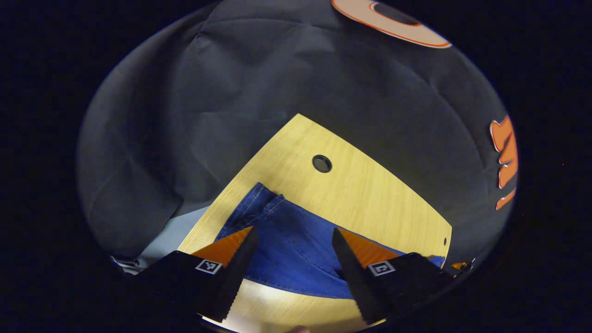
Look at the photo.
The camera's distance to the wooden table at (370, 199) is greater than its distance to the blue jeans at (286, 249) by 14 centimeters.
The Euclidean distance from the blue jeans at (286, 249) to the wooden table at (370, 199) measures 28 centimeters.
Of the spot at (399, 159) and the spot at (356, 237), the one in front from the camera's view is the spot at (356, 237).
